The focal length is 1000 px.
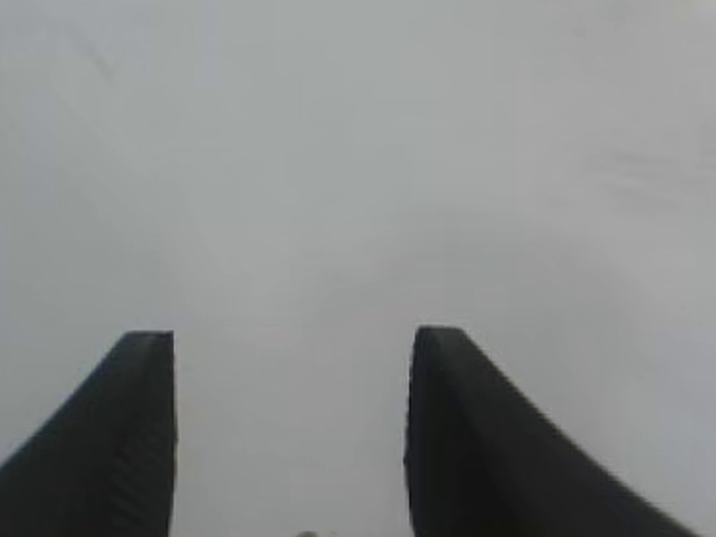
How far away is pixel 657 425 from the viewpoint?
0.38 metres

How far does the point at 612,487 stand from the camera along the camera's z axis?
89mm

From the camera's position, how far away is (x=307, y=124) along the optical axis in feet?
1.38

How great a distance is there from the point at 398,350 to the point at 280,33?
156 millimetres

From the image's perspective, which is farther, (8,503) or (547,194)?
(547,194)

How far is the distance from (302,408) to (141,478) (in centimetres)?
27.1

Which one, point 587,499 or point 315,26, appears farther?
point 315,26

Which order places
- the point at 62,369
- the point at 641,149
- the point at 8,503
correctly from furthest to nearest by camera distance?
the point at 641,149 > the point at 62,369 > the point at 8,503

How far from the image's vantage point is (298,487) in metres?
0.36

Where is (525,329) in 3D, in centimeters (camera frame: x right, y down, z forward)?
(6.4, 2.3, 39.1)

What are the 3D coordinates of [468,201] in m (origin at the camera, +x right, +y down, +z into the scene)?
(0.045, -0.028, 0.411)

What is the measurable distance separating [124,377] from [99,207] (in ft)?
1.01

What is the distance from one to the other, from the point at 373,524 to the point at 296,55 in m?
0.20

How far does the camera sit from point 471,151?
0.42 meters

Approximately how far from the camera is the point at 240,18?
44.2 centimetres

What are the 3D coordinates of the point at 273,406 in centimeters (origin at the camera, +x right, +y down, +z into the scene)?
(-3.1, 5.0, 37.1)

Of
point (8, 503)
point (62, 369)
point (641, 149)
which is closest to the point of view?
point (8, 503)

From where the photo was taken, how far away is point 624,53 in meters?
0.45

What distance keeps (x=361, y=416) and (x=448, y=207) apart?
0.309 ft

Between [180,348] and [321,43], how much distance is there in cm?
15.4

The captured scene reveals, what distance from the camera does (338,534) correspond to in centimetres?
35.5

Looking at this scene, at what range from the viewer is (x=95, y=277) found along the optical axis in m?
0.39
